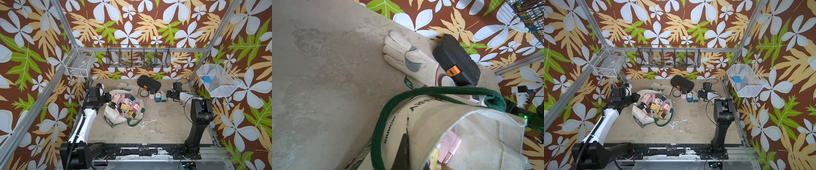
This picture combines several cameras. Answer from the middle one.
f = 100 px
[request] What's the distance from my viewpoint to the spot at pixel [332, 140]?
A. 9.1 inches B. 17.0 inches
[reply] A. 9.1 inches
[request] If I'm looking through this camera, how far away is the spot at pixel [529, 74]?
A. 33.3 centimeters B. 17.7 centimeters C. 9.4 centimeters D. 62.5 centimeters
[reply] D. 62.5 centimeters
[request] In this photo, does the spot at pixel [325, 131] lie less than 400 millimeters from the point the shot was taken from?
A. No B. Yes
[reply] B. Yes
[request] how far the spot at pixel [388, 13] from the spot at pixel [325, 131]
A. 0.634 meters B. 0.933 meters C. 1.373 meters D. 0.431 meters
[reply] D. 0.431 meters
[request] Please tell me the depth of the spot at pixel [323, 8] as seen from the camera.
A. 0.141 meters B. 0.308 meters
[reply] B. 0.308 meters
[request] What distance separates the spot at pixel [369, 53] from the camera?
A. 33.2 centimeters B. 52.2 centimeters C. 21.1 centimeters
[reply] A. 33.2 centimeters
